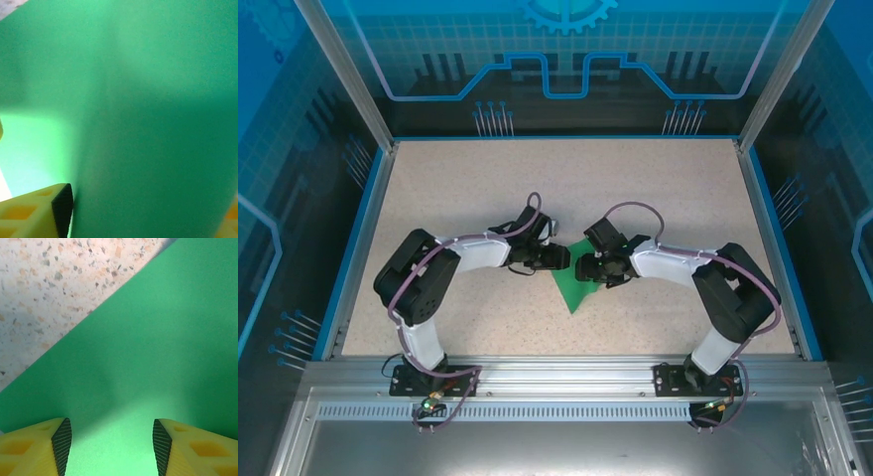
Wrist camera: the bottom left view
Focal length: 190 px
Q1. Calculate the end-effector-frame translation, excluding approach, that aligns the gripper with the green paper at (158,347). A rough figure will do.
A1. 3 centimeters to the right / 3 centimeters up

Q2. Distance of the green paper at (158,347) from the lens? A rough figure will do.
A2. 11 centimeters

